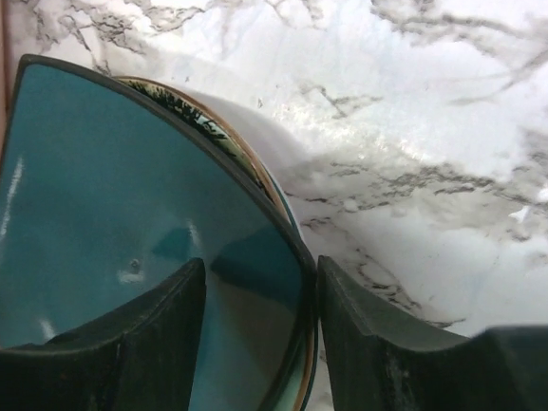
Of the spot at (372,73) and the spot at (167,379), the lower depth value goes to the spot at (167,379).
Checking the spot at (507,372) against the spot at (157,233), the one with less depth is the spot at (507,372).
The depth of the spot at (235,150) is 13.7cm.
